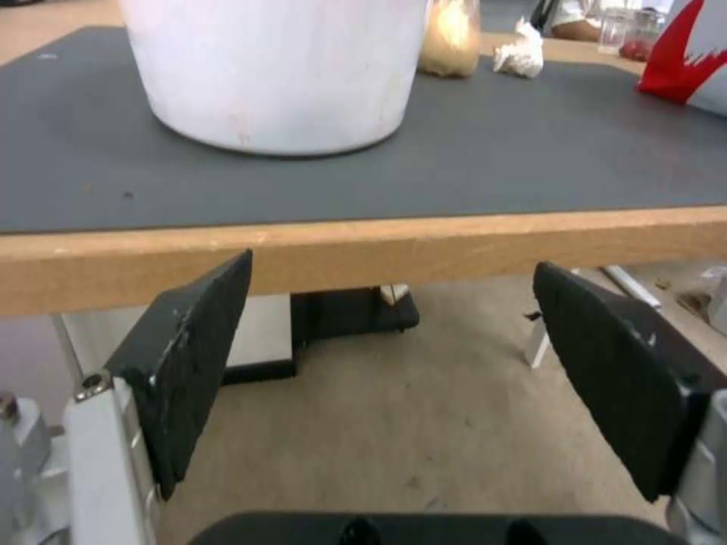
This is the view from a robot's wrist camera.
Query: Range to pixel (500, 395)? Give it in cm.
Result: 114.0 cm or so.
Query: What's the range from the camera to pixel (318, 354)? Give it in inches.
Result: Its depth is about 47.0 in.
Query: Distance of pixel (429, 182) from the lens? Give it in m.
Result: Looks like 0.214 m.
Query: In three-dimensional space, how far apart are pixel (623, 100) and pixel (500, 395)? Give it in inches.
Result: My estimate is 33.1 in.
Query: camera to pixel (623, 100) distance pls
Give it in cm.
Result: About 43.3 cm from the camera.
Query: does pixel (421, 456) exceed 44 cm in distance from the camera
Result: yes
